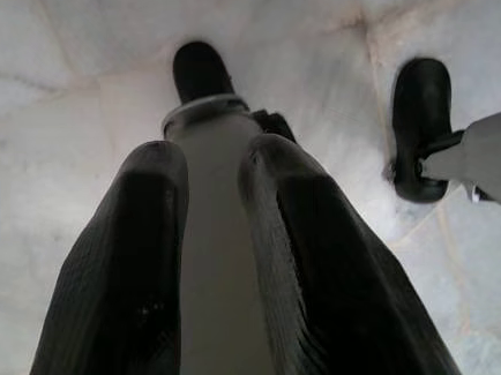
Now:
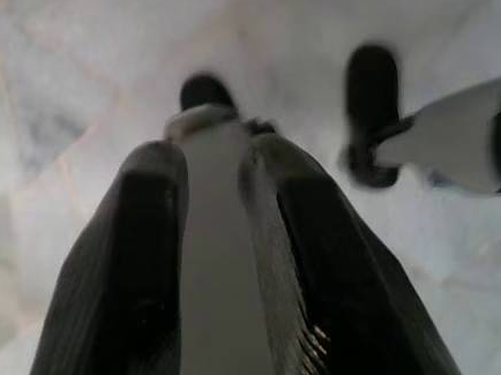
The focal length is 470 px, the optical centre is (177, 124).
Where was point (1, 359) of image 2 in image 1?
out of view
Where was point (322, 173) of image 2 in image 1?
on the gripper
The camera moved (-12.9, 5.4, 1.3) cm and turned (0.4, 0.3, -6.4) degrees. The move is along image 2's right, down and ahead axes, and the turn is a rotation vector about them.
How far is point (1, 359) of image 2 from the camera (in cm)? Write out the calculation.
Match in image 1: out of view, so can't triangulate
Estimated depth ≈ 70.7 cm
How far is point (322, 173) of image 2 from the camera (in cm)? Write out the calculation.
Match in image 1: it moves with the camera, so can't triangulate
Estimated depth ≈ 7.7 cm
